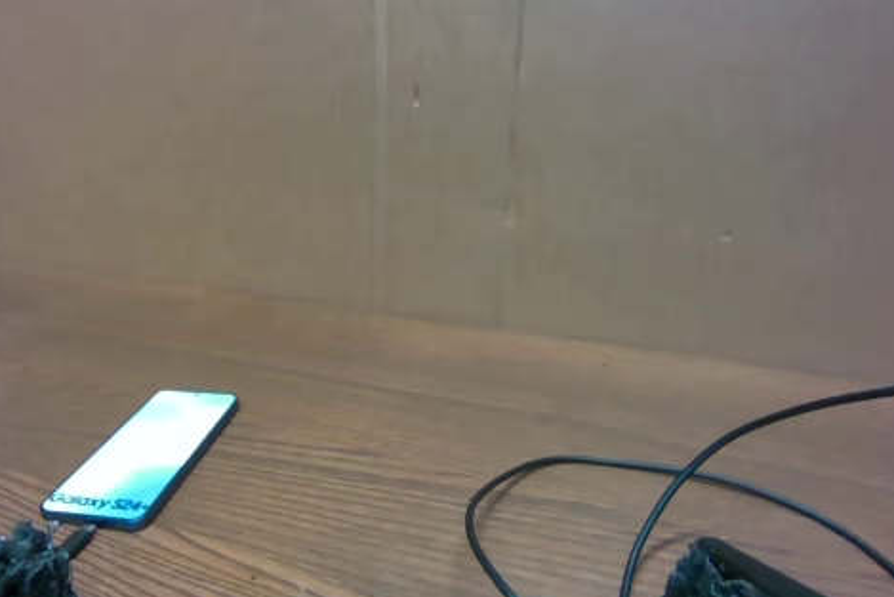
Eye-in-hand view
How far in the gripper's pointing direction does the phone lie beyond the fingertips?
[A] 236.0 cm
[B] 25.1 cm
[C] 53.0 cm
[D] 111.8 cm
[B]

Sideways adjustment for the phone?
[A] left by 17.7 cm
[B] right by 17.7 cm
[A]

